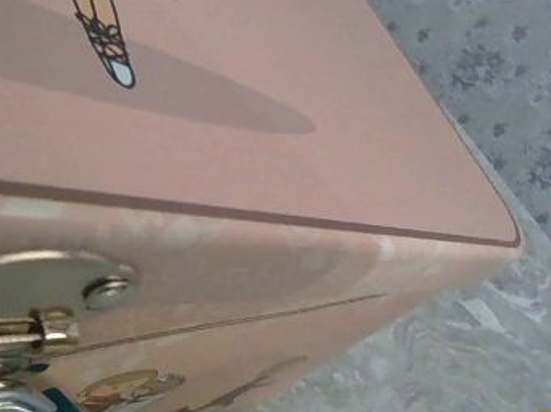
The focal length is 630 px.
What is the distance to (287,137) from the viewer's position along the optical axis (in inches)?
3.45

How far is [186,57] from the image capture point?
0.083 m

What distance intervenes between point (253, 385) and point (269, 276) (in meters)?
0.074

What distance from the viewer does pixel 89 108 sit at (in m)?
0.063

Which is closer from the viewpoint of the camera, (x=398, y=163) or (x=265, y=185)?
(x=265, y=185)

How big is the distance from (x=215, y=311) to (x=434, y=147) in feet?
0.187

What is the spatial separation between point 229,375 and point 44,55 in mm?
83

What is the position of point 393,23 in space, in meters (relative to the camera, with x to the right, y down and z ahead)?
(0.116, -0.180, 0.630)

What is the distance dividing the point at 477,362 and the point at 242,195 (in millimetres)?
255

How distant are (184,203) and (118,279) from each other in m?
0.010

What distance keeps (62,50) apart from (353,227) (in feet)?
0.141

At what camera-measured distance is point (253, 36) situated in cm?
10.1

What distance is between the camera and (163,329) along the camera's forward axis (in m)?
0.085

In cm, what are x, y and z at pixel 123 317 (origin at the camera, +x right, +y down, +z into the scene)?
(-1.8, 1.3, 7.5)

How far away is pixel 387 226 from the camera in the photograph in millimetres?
92

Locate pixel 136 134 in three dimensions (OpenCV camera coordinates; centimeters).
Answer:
(-1.5, -0.8, 6.6)

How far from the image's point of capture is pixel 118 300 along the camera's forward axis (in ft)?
0.213

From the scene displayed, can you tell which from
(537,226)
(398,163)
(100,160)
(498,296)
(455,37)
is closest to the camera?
(100,160)

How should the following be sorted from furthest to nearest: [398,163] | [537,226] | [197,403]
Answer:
[537,226]
[197,403]
[398,163]

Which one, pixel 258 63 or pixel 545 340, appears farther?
pixel 545 340

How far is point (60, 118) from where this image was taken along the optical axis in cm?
5.9

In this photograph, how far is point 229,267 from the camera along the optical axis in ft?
0.244

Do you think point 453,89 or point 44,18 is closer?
point 44,18
